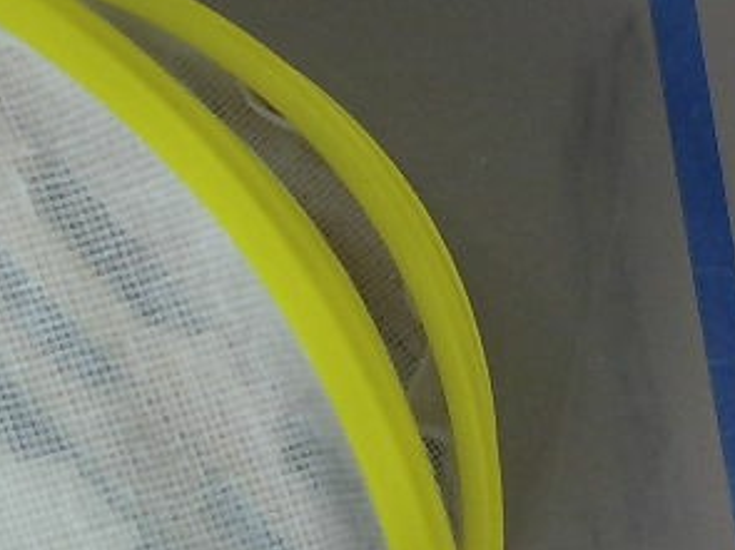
How far off is pixel (x=656, y=210) from whoever took this picture?
(A) 916 mm (B) 1726 mm (C) 258 mm (D) 486 mm
(C)
How far off is pixel (x=718, y=158) from whoever took this picture?
(A) 853 mm (B) 257 mm (C) 468 mm (D) 141 mm
(B)
How far off is pixel (x=297, y=95) from whoever took this picture?
(A) 113 mm (B) 226 mm (C) 28 mm (D) 56 mm
(B)
How far off is pixel (x=673, y=342) from whoever took this picture?
(A) 171 mm (B) 113 mm (C) 75 mm (D) 259 mm
(D)
